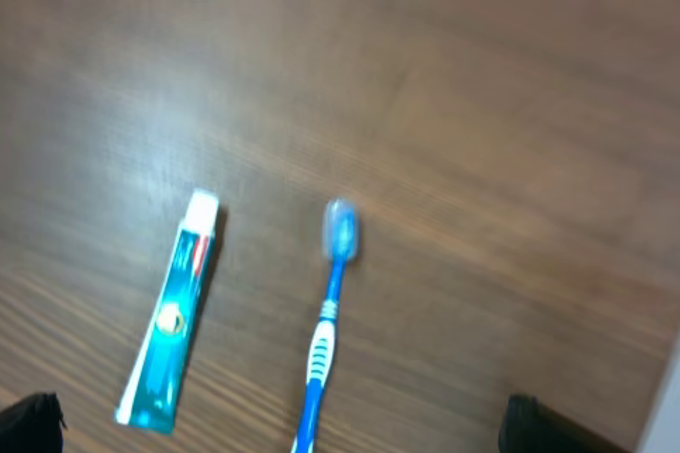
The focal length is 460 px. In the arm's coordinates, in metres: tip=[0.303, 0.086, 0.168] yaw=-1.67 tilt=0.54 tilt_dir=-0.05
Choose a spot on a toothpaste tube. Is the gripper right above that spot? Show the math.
Toothpaste tube: pixel (147, 408)
Spot straight below the gripper: (289, 336)
Gap right in the image ~ -0.083 m
Gap up in the image ~ -0.043 m
Image right, in the arm's axes = (cos(yaw), sin(yaw)) = (cos(-1.67), sin(-1.67)) = (-0.099, -0.995)
Image up, in the arm's axes = (-sin(yaw), cos(yaw)) = (0.995, -0.099)
Move = gap right * image right + gap up * image up = -0.083 * (-0.099, -0.995) + (-0.043) * (0.995, -0.099) = (-0.035, 0.087) m
Goal = tip + move = (0.303, 0.086) + (-0.035, 0.087) = (0.268, 0.173) m
Length of the move = sqrt((-0.035)**2 + 0.087**2) = 0.094 m
Lined up (within 0.02 m)? 0.094 >= 0.02, so no
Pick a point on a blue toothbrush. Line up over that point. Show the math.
Blue toothbrush: pixel (341, 217)
Spot straight below the gripper: (289, 336)
Gap right in the image ~ 0.029 m
Gap up in the image ~ 0.070 m
Image right, in the arm's axes = (cos(yaw), sin(yaw)) = (cos(-1.67), sin(-1.67)) = (-0.099, -0.995)
Image up, in the arm's axes = (-sin(yaw), cos(yaw)) = (0.995, -0.099)
Move = gap right * image right + gap up * image up = 0.029 * (-0.099, -0.995) + 0.070 * (0.995, -0.099) = (0.067, -0.036) m
Goal = tip + move = (0.303, 0.086) + (0.067, -0.036) = (0.370, 0.050) m
Length of the move = sqrt(0.067**2 + (-0.036)**2) = 0.076 m
Lined up before moving (within 0.02 m)? 0.076 >= 0.02, so no
